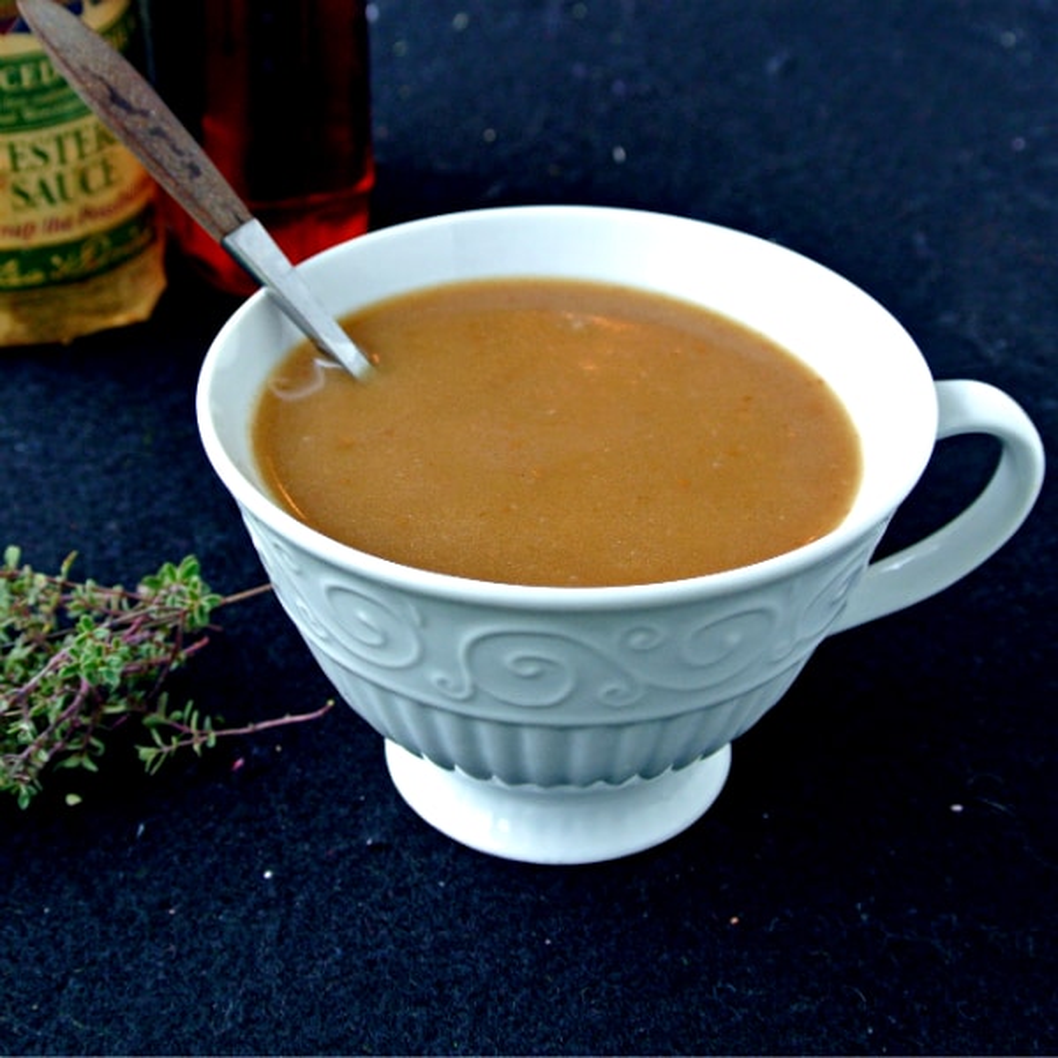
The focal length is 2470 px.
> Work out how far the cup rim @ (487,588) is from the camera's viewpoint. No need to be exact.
31 centimeters
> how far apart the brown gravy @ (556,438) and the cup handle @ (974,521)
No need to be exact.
7 centimeters
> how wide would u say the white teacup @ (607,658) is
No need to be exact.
10 centimeters
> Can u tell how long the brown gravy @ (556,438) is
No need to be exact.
9 centimeters
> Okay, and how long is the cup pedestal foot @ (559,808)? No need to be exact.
5 centimeters
